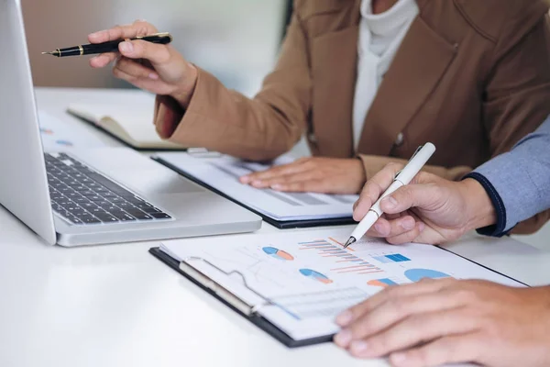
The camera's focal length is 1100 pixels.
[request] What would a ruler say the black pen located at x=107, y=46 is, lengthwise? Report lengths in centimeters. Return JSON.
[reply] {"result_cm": 13.4}
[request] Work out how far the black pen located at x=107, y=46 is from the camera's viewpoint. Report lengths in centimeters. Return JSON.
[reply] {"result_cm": 113.1}
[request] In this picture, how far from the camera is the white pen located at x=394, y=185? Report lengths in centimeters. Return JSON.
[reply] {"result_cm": 107.5}
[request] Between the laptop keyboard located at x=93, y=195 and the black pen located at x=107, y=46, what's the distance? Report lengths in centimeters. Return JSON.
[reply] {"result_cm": 15.9}
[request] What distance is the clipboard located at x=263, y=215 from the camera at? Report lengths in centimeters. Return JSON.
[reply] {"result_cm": 113.3}
